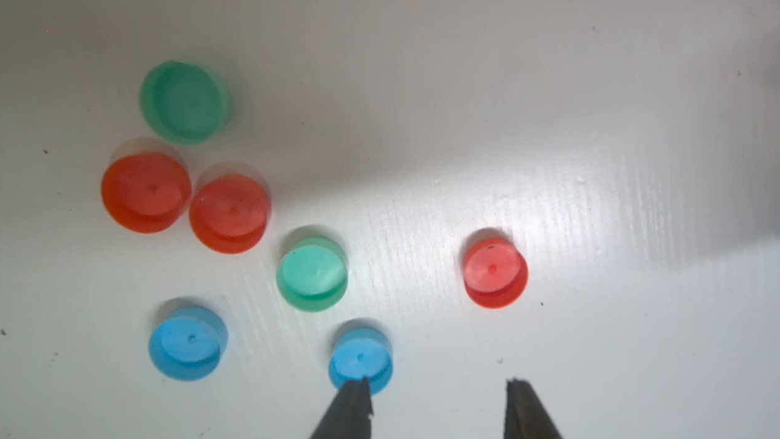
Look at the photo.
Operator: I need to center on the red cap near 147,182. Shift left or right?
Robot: Left.
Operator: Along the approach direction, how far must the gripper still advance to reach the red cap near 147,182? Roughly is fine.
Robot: 7 cm.
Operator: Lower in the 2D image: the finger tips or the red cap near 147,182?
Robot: The finger tips.
